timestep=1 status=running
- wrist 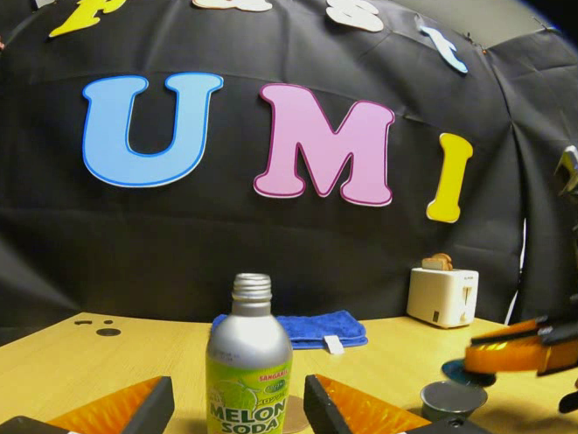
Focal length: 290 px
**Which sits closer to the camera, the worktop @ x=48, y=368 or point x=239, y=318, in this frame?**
Point x=239, y=318.

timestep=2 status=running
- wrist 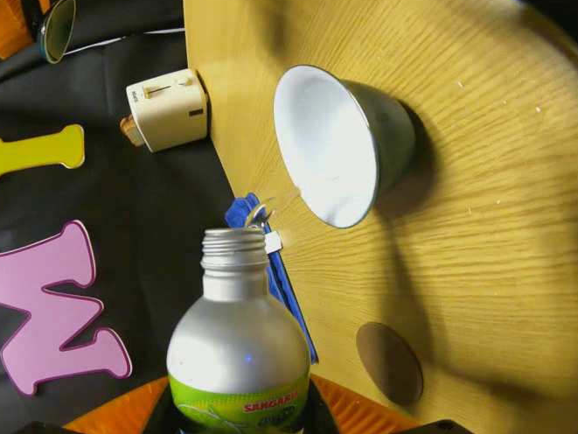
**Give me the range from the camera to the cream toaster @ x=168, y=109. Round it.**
50cm.

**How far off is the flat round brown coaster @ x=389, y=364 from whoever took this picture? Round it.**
22cm.

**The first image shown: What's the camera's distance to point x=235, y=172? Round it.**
63cm.

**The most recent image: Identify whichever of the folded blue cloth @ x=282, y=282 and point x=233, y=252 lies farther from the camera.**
The folded blue cloth @ x=282, y=282.

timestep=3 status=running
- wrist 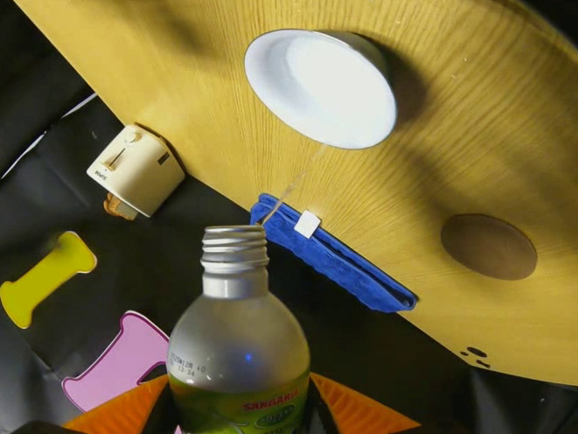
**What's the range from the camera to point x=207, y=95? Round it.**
30cm.

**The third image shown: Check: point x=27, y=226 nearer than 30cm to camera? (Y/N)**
N.

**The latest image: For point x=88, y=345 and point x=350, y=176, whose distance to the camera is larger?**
Point x=88, y=345.

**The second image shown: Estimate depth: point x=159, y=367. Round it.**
44cm.

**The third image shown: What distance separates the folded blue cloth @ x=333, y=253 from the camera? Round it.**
47cm.

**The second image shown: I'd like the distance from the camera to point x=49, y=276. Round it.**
41cm.

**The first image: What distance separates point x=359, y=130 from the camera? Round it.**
71cm.

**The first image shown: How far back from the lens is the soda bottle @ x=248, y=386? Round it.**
15cm.

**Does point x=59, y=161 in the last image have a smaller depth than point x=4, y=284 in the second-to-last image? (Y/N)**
N.

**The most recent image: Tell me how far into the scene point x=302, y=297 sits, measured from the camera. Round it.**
56cm.

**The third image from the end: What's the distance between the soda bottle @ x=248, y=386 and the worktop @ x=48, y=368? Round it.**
39cm.

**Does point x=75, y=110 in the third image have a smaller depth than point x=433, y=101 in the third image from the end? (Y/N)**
Y.

